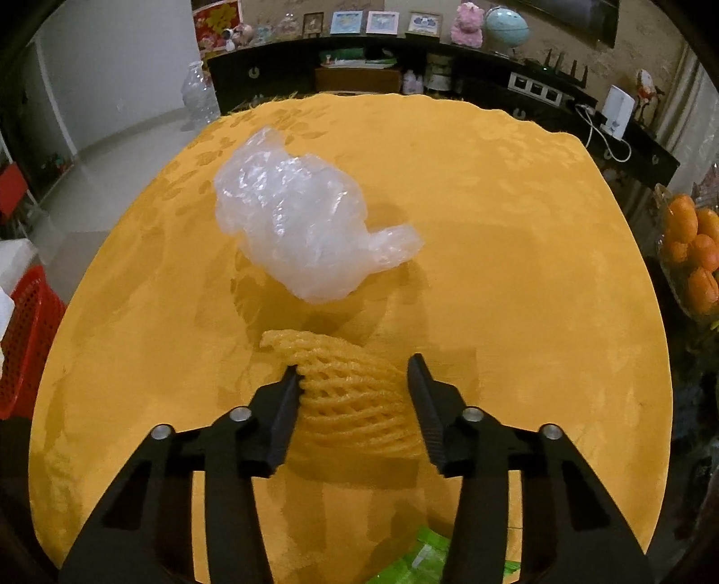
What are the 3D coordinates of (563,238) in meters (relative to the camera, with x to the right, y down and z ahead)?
(0.170, -0.047, 0.179)

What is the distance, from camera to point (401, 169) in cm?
22.0

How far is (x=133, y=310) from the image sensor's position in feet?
0.486

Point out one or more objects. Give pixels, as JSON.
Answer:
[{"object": "crumpled clear plastic bag", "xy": [305, 234]}, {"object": "yellow foam net", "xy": [351, 395]}]

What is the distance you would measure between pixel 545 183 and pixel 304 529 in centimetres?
33.8

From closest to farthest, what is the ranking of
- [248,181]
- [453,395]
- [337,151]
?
[453,395] < [248,181] < [337,151]

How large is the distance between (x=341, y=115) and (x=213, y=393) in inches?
12.63

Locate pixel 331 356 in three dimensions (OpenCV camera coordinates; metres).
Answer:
(-0.010, 0.025, 0.113)

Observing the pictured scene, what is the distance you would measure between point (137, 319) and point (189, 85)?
1.725m

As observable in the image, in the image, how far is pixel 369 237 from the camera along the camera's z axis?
0.139 meters

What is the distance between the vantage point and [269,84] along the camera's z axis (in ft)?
2.923

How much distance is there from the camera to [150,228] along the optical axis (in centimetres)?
19.1

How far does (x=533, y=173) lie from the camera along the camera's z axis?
22.9 cm

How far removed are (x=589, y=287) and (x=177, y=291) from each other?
29.2cm

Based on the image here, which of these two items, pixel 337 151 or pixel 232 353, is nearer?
pixel 232 353

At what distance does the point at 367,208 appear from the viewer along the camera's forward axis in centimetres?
19.2

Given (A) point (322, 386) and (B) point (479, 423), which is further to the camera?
(A) point (322, 386)

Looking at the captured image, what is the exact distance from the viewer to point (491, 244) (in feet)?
0.569
